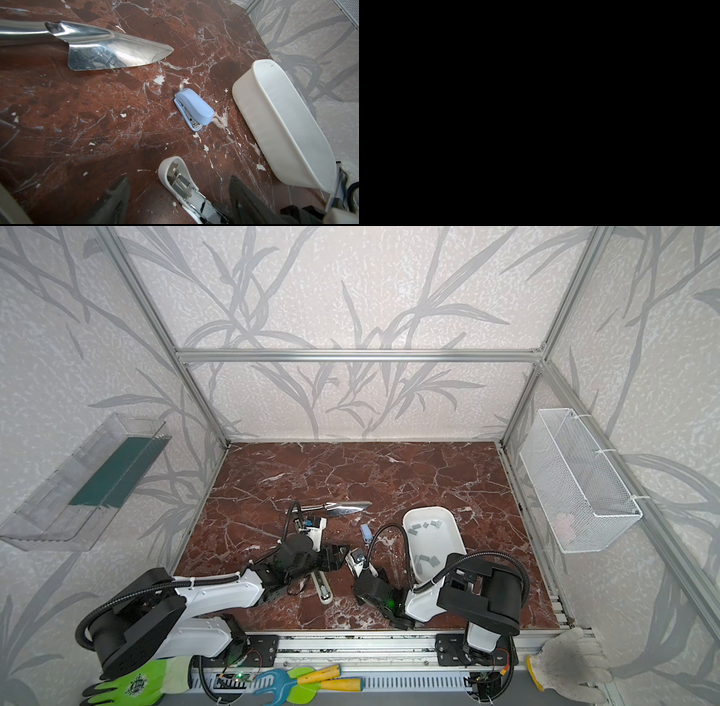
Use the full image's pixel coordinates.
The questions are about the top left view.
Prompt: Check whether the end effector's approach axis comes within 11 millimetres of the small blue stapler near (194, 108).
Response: No.

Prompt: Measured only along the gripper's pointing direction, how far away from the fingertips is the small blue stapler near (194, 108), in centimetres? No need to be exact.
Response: I'd say 9 centimetres.

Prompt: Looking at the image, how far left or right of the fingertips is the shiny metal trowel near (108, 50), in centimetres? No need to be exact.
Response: 8 centimetres to the left.

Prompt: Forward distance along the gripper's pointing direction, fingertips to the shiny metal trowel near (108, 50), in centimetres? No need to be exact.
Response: Roughly 11 centimetres ahead of the tips.

